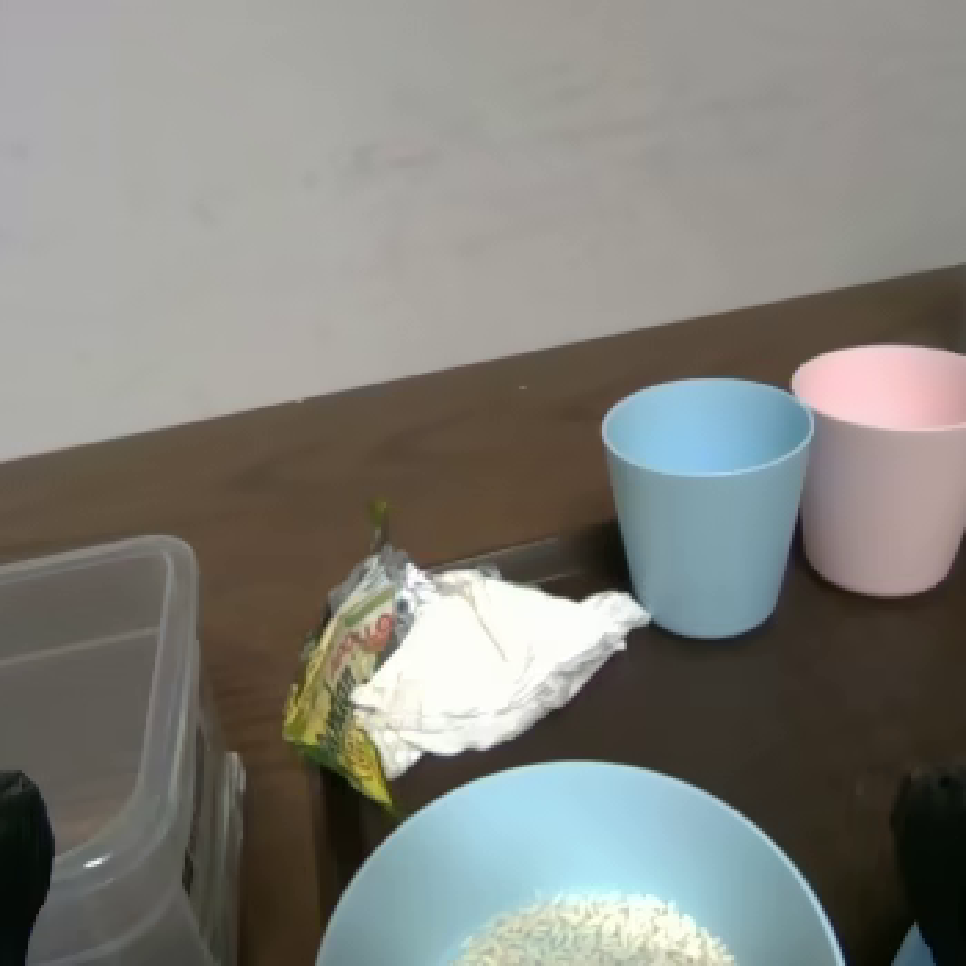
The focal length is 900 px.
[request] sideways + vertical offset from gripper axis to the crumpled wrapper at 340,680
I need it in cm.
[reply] 4.6cm to the left and 12.1cm down
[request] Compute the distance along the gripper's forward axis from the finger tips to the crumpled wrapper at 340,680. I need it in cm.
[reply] 18.0cm
